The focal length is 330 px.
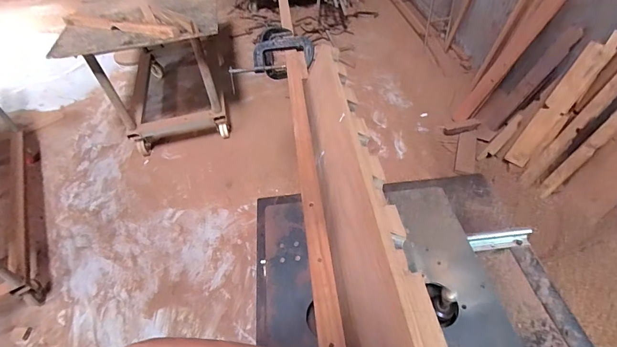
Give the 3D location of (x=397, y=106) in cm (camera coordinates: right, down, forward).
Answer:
(58.8, -44.2, 218.9)

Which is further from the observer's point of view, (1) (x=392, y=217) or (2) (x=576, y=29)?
(2) (x=576, y=29)

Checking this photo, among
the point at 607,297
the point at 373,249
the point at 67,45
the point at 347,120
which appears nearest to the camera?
the point at 373,249

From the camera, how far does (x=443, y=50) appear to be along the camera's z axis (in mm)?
2483

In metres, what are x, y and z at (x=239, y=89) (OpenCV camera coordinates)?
(-0.510, -0.616, 2.423)

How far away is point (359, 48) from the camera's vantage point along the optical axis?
2722 mm

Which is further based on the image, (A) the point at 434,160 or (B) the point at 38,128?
(B) the point at 38,128

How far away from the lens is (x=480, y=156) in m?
1.799

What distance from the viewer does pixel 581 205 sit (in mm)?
1501

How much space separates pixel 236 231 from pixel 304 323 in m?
1.098

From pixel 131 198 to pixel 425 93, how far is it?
1948mm

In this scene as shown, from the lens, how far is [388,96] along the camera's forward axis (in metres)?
2.243

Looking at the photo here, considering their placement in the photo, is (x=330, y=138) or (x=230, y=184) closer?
(x=330, y=138)

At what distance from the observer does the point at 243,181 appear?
1.841 meters

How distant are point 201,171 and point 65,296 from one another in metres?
0.843

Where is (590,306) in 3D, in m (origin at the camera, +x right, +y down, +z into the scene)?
(1.085, 0.509, 1.267)

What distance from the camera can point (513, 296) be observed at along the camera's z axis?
0.612 m

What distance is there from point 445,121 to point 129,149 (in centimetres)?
195.5

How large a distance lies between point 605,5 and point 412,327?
1.818m

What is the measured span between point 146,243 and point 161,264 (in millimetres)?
154

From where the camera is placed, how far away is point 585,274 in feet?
4.382

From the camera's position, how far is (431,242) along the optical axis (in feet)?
2.100

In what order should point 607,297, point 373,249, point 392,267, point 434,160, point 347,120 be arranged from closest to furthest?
point 392,267 → point 373,249 → point 347,120 → point 607,297 → point 434,160
